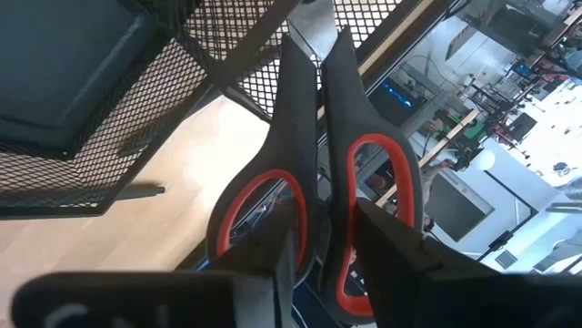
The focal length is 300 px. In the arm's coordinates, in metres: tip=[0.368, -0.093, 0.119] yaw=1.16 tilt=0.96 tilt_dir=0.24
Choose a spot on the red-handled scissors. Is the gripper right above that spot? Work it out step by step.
Red-handled scissors: pixel (313, 137)
Going straight down, the gripper lands at: (147, 31)
Gap right in the image ≈ 0.012 m
Gap up in the image ≈ 0.018 m, ignoring height (the point only appears below the landing spot because of the viewpoint)
Image right, in the arm's axes = (cos(yaw), sin(yaw)) = (cos(1.16), sin(1.16)) = (0.399, 0.917)
Image up, in the arm's axes = (-sin(yaw), cos(yaw)) = (-0.917, 0.399)
Move = gap right · image right + gap up · image up = 0.012 · (0.399, 0.917) + 0.018 · (-0.917, 0.399) = (-0.012, 0.018) m
New position = tip + move = (0.368, -0.093) + (-0.012, 0.018) = (0.356, -0.075) m
Length of the move = √((-0.012)² + 0.018²) = 0.022 m
Lined up (within 0.02 m)? 0.022 ≥ 0.02, so no
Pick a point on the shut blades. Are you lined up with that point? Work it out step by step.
Shut blades: pixel (313, 26)
Going straight down, the gripper lands at: (147, 31)
Gap right in the image ≈ 0.038 m
Gap up in the image ≈ 0.032 m
Image right, in the arm's axes = (cos(yaw), sin(yaw)) = (cos(1.16), sin(1.16)) = (0.399, 0.917)
Image up, in the arm's axes = (-sin(yaw), cos(yaw)) = (-0.917, 0.399)
Move = gap right · image right + gap up · image up = 0.038 · (0.399, 0.917) + 0.032 · (-0.917, 0.399) = (-0.014, 0.048) m
New position = tip + move = (0.368, -0.093) + (-0.014, 0.048) = (0.354, -0.045) m
Length of the move = √((-0.014)² + 0.048²) = 0.050 m
Lined up (within 0.02 m)? 0.050 ≥ 0.02, so no
